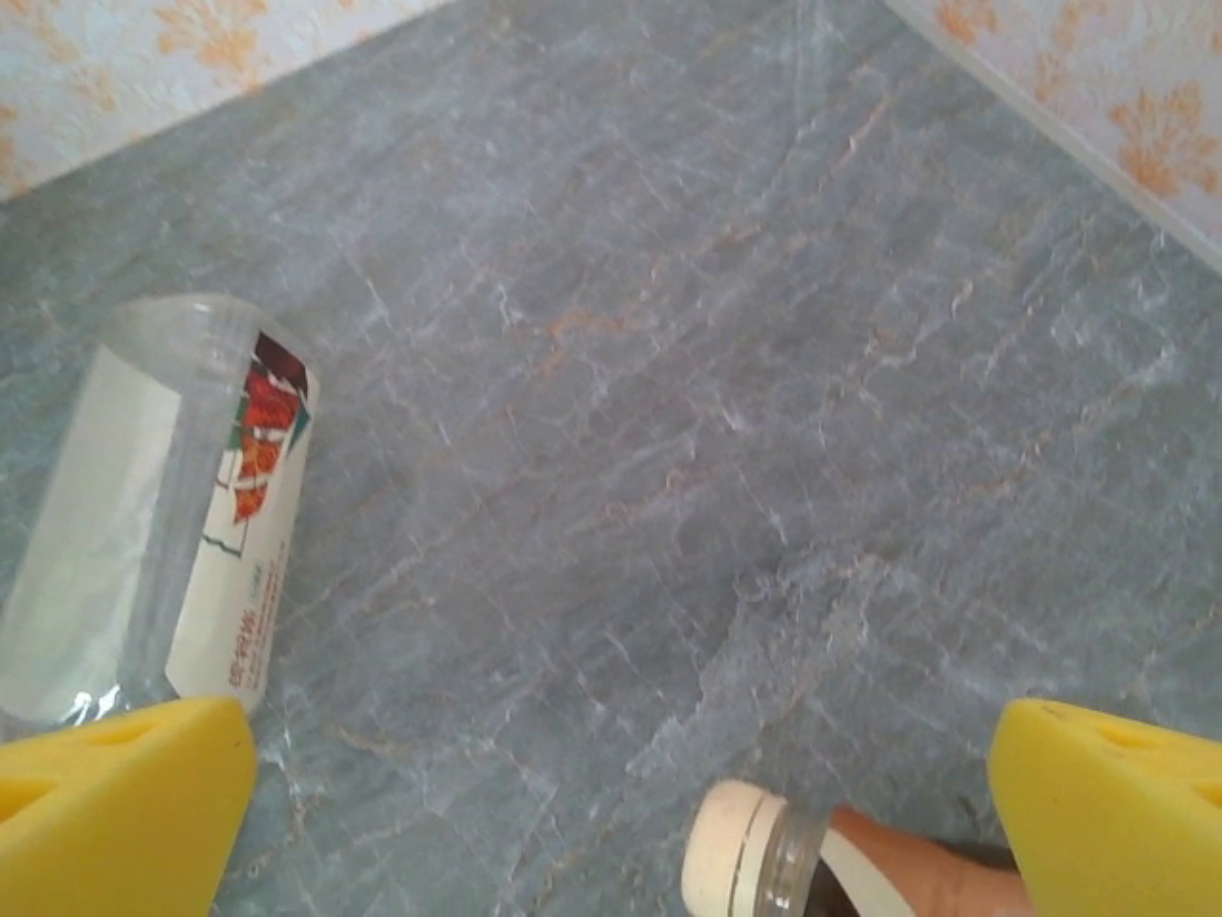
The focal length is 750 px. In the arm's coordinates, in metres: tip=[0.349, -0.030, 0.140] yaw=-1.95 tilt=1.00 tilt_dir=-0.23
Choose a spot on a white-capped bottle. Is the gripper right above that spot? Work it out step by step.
White-capped bottle: at (760, 864)
Where the gripper would land: (711, 805)
Error right in the picture ≈ 0.011 m
Error up in the picture ≈ -0.012 m
Picture right, in the arm's axes = (cos(yaw), sin(yaw)) = (cos(-1.95), sin(-1.95)) = (-0.370, -0.929)
Picture up, in the arm's axes = (-sin(yaw), cos(yaw)) = (0.929, -0.370)
Move = error right × picture right + error up × picture up = 0.011 × (-0.370, -0.929) + (-0.012) × (0.929, -0.370) = (-0.015, -0.006) m
New position = tip + move = (0.349, -0.030) + (-0.015, -0.006) = (0.334, -0.036) m
Length of the move = √((-0.015)² + (-0.006)²) = 0.016 m
Lined up (within 0.02 m)? 0.016 < 0.02, so yes
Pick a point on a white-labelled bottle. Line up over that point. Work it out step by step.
White-labelled bottle: at (153, 514)
Where the gripper would land: (711, 805)
Error right in the picture ≈ -0.149 m
Error up in the picture ≈ 0.073 m
Picture right, in the arm's axes = (cos(yaw), sin(yaw)) = (cos(-1.95), sin(-1.95)) = (-0.370, -0.929)
Picture up, in the arm's axes = (-sin(yaw), cos(yaw)) = (0.929, -0.370)
Move = error right × picture right + error up × picture up = -0.149 × (-0.370, -0.929) + 0.073 × (0.929, -0.370) = (0.123, 0.111) m
New position = tip + move = (0.349, -0.030) + (0.123, 0.111) = (0.472, 0.081) m
Length of the move = √(0.123² + 0.111²) = 0.166 m
Lined up already (within 0.02 m)? 0.166 ≥ 0.02, so no
